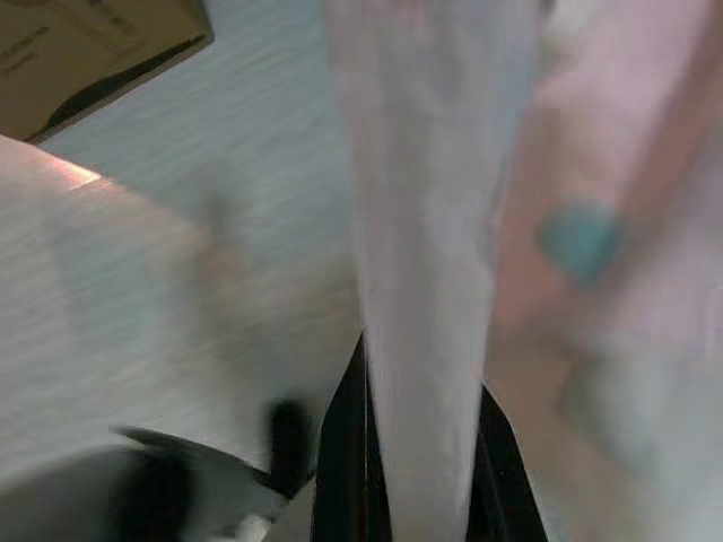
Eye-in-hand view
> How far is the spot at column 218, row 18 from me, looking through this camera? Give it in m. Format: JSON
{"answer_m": 0.757}
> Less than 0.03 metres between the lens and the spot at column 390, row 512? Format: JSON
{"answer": false}
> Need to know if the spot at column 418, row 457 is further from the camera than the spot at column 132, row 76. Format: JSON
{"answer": false}
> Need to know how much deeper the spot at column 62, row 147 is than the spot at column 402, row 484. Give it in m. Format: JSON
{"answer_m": 0.744}
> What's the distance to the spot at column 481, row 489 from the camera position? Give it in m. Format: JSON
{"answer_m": 0.065}
